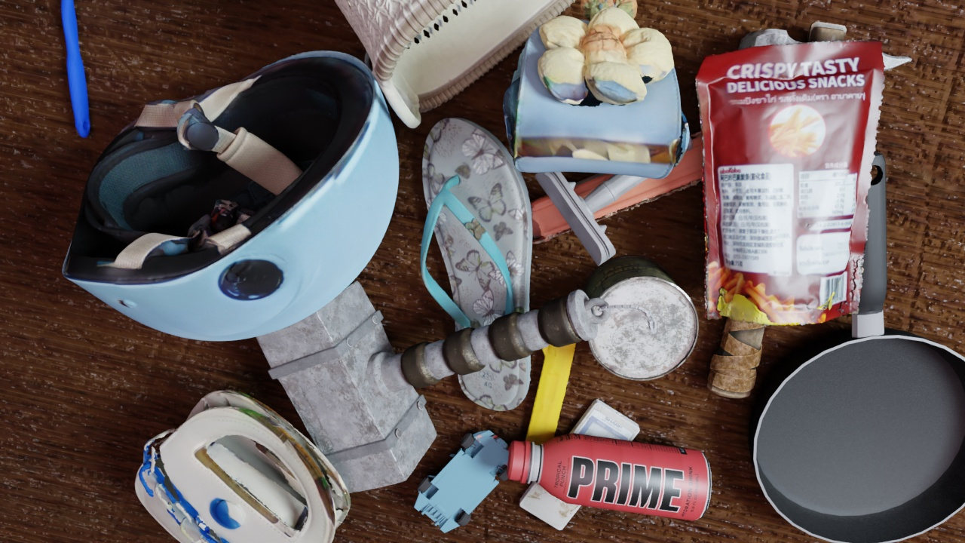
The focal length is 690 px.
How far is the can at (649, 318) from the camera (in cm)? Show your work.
Opposite edges: (641, 257), (641, 380)
Physical size across the view ~ 10.6 cm
Size in pixels = 380 - 257 = 123 px
Distance = focal length * physical size / size in pixels = 690 * 10.6 / 123 = 59.5 cm
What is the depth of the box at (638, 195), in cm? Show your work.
Opposite edges: (531, 226), (701, 156)
Physical size across the view ~ 15.5 cm
Size in pixels = sqrt((701 - 531)**2 + (226 - 156)**2) = 184 px
Distance = focal length * physical size / size in pixels = 690 * 15.5 / 184 = 58.1 cm
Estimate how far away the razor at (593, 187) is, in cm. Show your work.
Opposite edges: (532, 221), (701, 177)
Physical size across the view ~ 13.9 cm
Size in pixels = sqrt((701 - 532)**2 + (221 - 177)**2) = 175 px
Distance = focal length * physical size / size in pixels = 690 * 13.9 / 175 = 54.8 cm
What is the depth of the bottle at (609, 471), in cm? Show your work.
Opposite edges: (508, 460), (710, 488)
Physical size across the view ~ 18.5 cm
Size in pixels = sqrt((710 - 508)**2 + (488 - 460)**2) = 204 px
Distance = focal length * physical size / size in pixels = 690 * 18.5 / 204 = 62.6 cm
